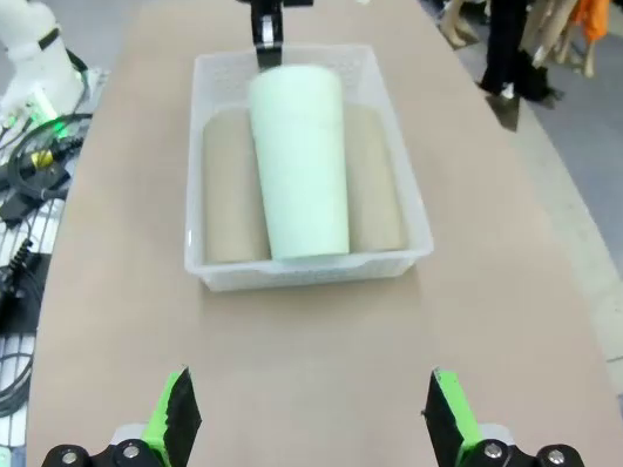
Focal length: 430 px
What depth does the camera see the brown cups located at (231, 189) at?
The distance between the lens and the brown cups located at (231, 189) is 373 mm.
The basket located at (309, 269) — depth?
Measured from the camera, the basket located at (309, 269) is 347 mm away.
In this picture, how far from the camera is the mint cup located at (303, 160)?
By my estimate, the mint cup located at (303, 160) is 327 mm from the camera.
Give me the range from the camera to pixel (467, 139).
The scene depth at pixel (467, 139) is 543 mm.
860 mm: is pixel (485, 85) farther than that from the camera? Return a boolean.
true
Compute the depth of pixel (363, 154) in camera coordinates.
The camera is separated from pixel (363, 154) by 393 mm.
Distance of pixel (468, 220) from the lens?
The picture puts pixel (468, 220) at a depth of 464 mm.
